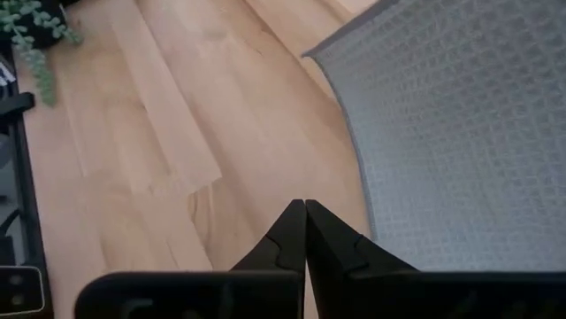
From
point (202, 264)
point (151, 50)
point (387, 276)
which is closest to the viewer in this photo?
point (387, 276)

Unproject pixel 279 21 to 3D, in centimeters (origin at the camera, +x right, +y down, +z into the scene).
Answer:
(-0.2, -18.0, 37.0)

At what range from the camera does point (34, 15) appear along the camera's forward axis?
1.204 feet

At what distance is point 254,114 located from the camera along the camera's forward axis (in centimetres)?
31.7

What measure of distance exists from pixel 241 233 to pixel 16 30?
1.300 feet

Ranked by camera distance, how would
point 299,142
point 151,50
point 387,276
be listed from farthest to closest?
point 151,50
point 299,142
point 387,276

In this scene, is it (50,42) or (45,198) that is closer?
(45,198)

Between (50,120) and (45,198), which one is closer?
(45,198)

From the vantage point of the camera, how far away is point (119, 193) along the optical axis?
303 millimetres

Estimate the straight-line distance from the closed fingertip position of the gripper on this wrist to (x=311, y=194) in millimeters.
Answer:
163

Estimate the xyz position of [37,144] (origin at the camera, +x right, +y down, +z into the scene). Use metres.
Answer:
(-0.300, -0.020, 0.349)

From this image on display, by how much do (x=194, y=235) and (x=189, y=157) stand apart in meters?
0.084

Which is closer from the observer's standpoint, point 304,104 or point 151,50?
point 304,104

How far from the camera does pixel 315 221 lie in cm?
8.6

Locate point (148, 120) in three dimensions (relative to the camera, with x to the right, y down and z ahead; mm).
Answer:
(-157, -47, 337)

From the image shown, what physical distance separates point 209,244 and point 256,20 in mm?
286

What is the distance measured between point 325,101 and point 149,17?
0.977ft

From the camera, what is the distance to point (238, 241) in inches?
10.34

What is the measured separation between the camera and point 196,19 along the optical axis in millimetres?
396

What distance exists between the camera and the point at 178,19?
402 mm

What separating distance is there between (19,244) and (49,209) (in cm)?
4.0

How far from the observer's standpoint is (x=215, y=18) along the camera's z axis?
392 millimetres

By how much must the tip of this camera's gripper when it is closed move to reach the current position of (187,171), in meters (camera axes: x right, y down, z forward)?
(-0.108, -0.008, 0.191)

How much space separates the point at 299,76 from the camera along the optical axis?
329mm

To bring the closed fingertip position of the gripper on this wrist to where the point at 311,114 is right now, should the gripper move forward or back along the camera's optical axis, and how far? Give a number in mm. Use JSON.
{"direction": "forward", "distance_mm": 197}

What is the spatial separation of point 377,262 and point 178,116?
0.313m

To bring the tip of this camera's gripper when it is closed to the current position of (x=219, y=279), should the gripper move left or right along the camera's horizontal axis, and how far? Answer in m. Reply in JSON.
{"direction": "left", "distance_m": 0.018}
